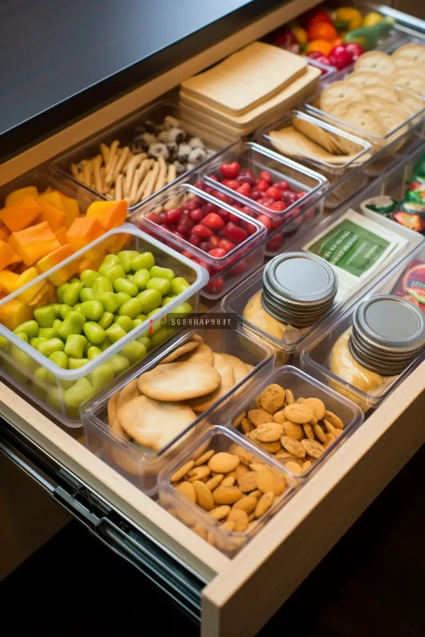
Tell me: the surface at (166, 382) or the surface at (2, 4), which is nearer the camera? Answer in a sentence.
When the surface at (166, 382) and the surface at (2, 4) are compared by distance to the camera, the closer is the surface at (166, 382).
Quick one: depth of the pretzel stick seen at (111, 162)? Answer in a sentence.
From the lens, the pretzel stick seen at (111, 162) is about 101.3cm away.
Judging by depth only, is the orange melon cube seen at (33, 242) nearer to the viewer than the surface at (401, 88)?
Yes
Camera distance of the surface at (299, 94)? Answer in a sentence.
The distance between the lens and the surface at (299, 94) is 107.6cm.
